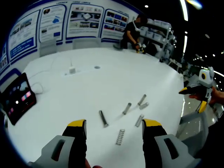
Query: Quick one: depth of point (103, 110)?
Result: 0.251 metres.
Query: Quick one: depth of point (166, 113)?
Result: 0.283 metres.
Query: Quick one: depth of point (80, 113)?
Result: 0.222 metres.
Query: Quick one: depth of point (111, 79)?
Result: 0.405 metres.
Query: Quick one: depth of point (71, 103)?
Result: 0.243 metres.
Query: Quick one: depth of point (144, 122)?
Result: 0.092 metres.
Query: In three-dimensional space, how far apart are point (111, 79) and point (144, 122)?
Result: 0.329 metres.
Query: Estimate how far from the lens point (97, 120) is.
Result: 0.217 metres.
